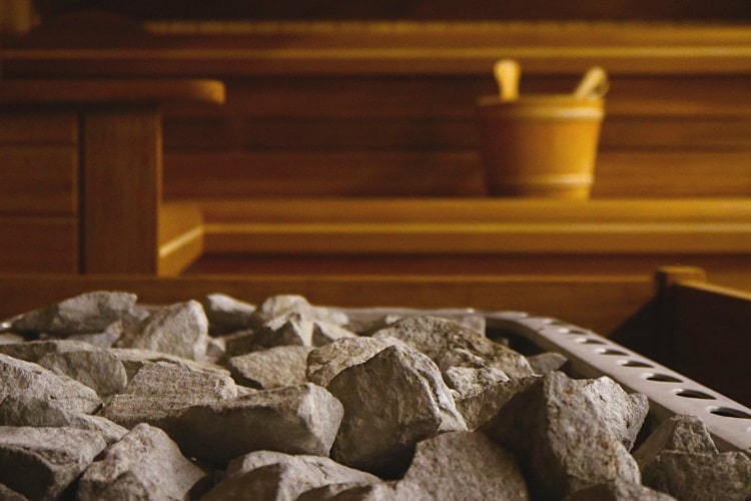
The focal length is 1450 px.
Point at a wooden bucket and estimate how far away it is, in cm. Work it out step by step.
Pixel: (540, 144)
Edges: (481, 145), (597, 143)
Span in the image = √((597 − 481)² + (145 − 143)²) = 116 px
Physical span ≈ 21.9 cm
Depth = focal length × physical span ÷ span in the image = 1450 × 21.9 ÷ 116 = 273.7 cm
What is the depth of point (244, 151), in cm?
305.2
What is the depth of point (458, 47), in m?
2.971
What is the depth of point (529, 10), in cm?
324.6
